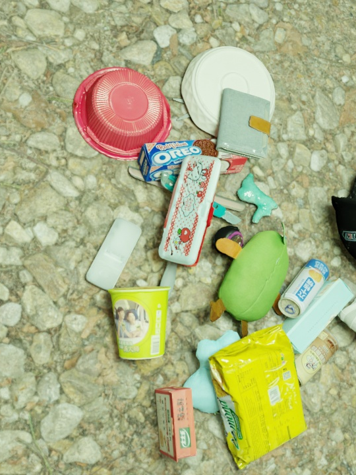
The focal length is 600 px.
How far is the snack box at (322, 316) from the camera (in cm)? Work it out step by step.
Edges: (345, 282), (290, 341)
Real size ≈ 16.1 cm
Size in the image = √((345 − 290)² + (341 − 282)²) = 81 px
Depth = focal length × real size ÷ size in the image = 600 × 16.1 ÷ 81 = 119.3 cm
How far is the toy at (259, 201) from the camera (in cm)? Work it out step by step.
Edges: (242, 180), (270, 215)
Real size ≈ 9.0 cm
Size in the image = √((270 − 242)² + (215 − 180)²) = 45 px
Depth = focal length × real size ÷ size in the image = 600 × 9.0 ÷ 45 = 120.0 cm
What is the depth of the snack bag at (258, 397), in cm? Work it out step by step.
Edges: (246, 336), (272, 450)
Real size ≈ 21.3 cm
Size in the image = √((272 − 246)² + (450 − 336)²) = 117 px
Depth = focal length × real size ÷ size in the image = 600 × 21.3 ÷ 117 = 109.2 cm
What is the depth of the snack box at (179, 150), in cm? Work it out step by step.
Edges: (139, 169), (247, 158)
Real size ≈ 21.1 cm
Size in the image = √((247 − 139)² + (169 − 158)²) = 109 px
Depth = focal length × real size ÷ size in the image = 600 × 21.1 ÷ 109 = 116.1 cm
